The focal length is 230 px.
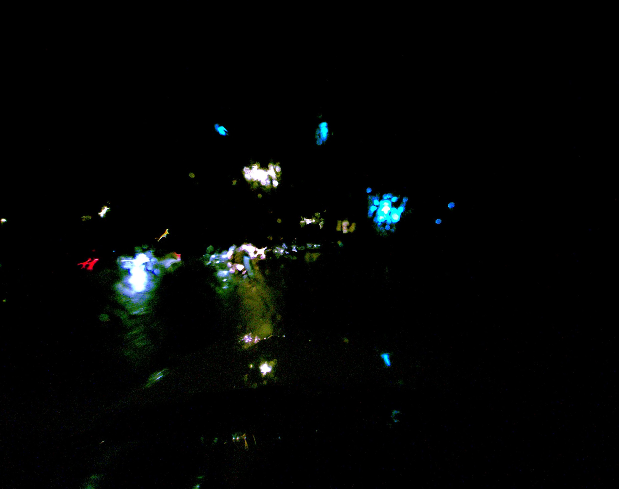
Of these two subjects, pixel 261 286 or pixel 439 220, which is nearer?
pixel 439 220

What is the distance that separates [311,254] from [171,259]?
163 ft

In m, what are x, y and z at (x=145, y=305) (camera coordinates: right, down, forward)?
(-4.68, 1.72, 6.44)

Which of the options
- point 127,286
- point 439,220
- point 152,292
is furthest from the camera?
point 127,286

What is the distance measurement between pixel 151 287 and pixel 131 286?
1.46 metres

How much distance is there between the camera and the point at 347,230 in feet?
74.9

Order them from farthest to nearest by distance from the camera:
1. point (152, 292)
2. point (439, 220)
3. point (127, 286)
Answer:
point (127, 286), point (152, 292), point (439, 220)

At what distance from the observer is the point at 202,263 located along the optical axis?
56.3 feet

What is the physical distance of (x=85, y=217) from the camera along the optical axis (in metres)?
24.6

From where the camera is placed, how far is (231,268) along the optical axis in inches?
683

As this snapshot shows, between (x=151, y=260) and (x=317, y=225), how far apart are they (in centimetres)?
5268

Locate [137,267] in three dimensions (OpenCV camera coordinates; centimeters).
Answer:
(-1365, 183, 1795)

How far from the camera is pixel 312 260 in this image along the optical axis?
69.0 m

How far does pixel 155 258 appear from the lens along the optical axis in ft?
62.5

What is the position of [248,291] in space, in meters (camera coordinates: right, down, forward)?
(-2.31, 1.69, 8.22)

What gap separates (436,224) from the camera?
585 centimetres

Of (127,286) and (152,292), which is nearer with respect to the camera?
(152,292)

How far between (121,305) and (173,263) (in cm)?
1669

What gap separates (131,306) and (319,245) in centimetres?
6313

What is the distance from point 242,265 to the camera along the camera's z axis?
18.8 meters

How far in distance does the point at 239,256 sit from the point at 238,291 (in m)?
21.0

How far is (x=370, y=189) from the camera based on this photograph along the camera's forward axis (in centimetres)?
810
